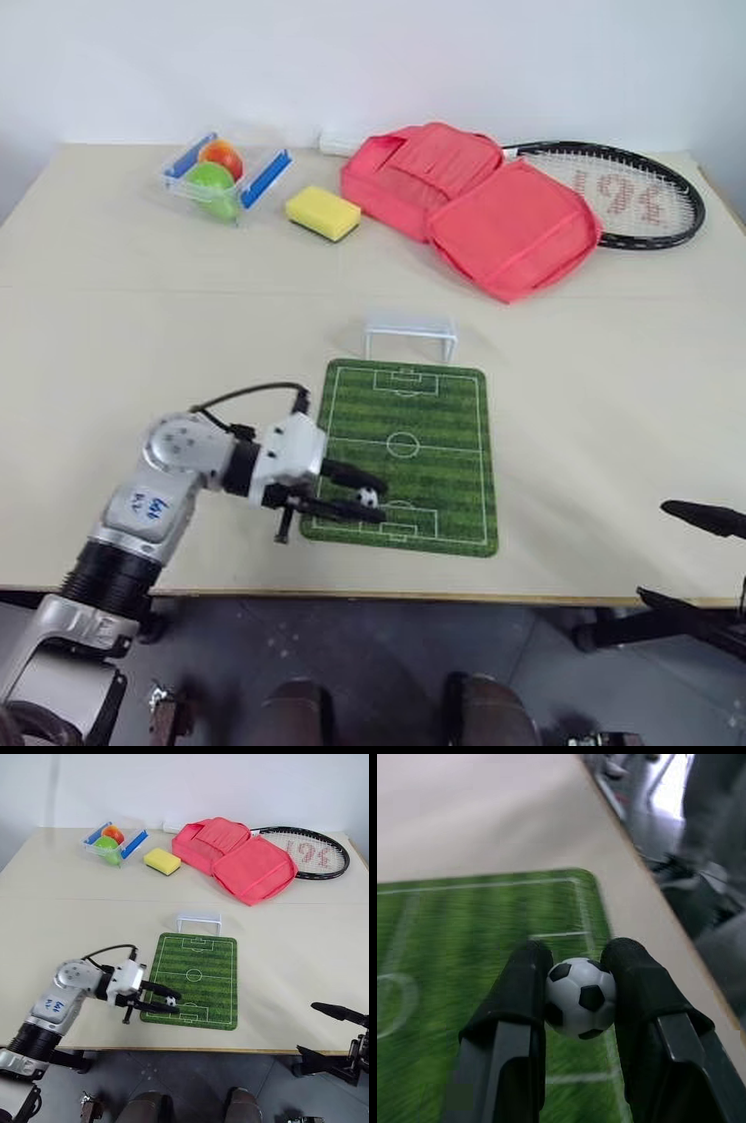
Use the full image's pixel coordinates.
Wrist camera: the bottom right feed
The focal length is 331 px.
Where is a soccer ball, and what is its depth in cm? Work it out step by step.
Position in the image: (577, 995)
Edges: (581, 958), (581, 1038)
Size in pixels = 1038 - 958 = 80 px
Real size ~ 2.1 cm
Depth = focal length * real size / size in pixels = 331 * 2.1 / 80 = 8.7 cm
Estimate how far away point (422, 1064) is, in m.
0.138
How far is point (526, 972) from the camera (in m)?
0.076
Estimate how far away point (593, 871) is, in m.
0.230
